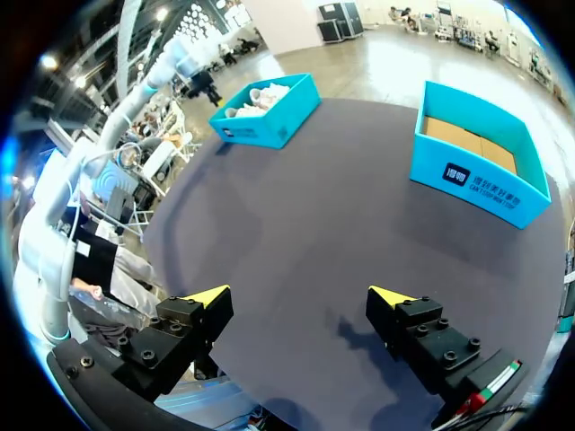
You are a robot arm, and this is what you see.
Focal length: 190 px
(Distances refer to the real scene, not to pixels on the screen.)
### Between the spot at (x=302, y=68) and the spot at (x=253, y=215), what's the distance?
About 149.4 in.

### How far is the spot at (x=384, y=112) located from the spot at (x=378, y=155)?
About 8.6 in.

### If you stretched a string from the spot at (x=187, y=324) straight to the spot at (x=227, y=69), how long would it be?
About 334.0 in.

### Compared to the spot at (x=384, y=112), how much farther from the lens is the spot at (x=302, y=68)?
About 91.5 in.

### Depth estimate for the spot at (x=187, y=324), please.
About 2.4 in.

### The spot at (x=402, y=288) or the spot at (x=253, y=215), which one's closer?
The spot at (x=402, y=288).

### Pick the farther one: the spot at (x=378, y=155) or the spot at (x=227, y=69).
The spot at (x=227, y=69).

